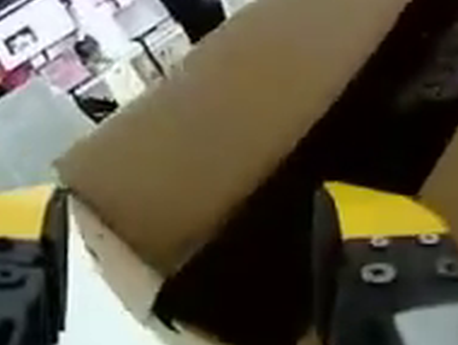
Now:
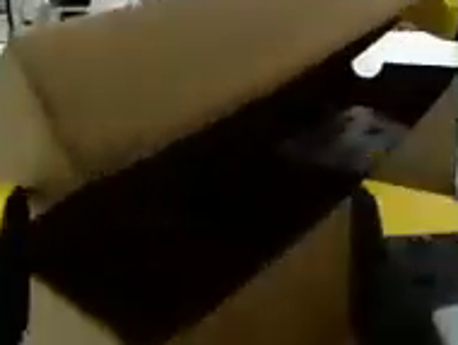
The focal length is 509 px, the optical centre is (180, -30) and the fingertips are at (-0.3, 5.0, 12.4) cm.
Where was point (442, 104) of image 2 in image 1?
out of view
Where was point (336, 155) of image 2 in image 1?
out of view
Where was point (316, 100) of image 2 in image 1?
[417, 37]
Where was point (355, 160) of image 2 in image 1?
out of view
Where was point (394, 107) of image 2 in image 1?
out of view
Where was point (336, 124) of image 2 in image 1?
[449, 46]
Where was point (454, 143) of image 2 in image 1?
out of view
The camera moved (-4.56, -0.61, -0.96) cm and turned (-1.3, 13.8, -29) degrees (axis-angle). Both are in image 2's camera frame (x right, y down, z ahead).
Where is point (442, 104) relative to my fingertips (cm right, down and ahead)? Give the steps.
In image 1: out of view, so can't triangulate
Estimated depth ~ 27.2 cm
Right of the camera ~ 15.9 cm
Down from the camera ~ 8.1 cm
Offset = (right, down, depth) - fingertips = (15.9, 8.1, 27.2) - (-0.3, 5.0, 12.4) = (16.2, 3.1, 14.8) cm
Between the fingers? no
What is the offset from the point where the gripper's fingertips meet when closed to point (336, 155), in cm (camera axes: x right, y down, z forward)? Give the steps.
In image 1: out of view, so can't triangulate
Estimated depth ~ 27.3 cm
Right of the camera ~ 9.1 cm
Down from the camera ~ 10.7 cm
Offset = (right, down, depth) - fingertips = (9.1, 10.7, 27.3) - (-0.3, 5.0, 12.4) = (9.4, 5.7, 14.9) cm
Between the fingers? no
